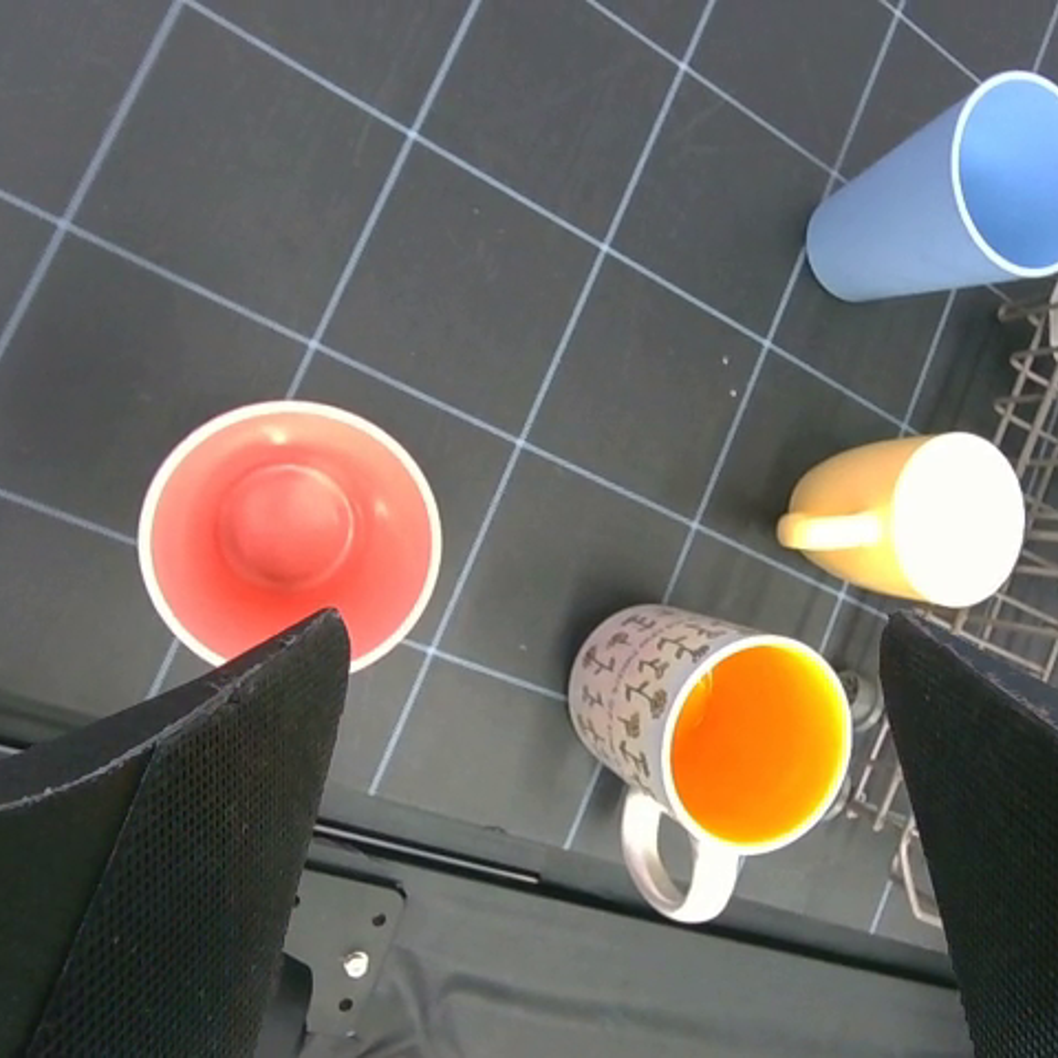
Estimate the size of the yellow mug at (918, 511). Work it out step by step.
Actual size ≈ 11.3 cm
Endpoints: (799, 484), (1022, 535)
Apparent size = √((1022 - 799)² + (535 - 484)²) = 229 px
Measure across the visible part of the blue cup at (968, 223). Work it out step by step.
Actual size ≈ 8.1 cm
Endpoints: (906, 139), (1010, 278)
Apparent size = √((1010 - 906)² + (278 - 139)²) = 174 px
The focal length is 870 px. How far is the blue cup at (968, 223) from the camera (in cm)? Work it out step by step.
Depth = focal length × actual size / apparent size = 870 × 8.1 / 174 = 40.5 cm
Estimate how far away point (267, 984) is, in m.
0.116
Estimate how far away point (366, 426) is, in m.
0.269
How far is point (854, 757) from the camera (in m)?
0.504
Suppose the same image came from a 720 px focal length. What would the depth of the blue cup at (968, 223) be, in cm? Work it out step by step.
Depth = focal length × actual size / apparent size = 720 × 8.1 / 174 = 33.5 cm
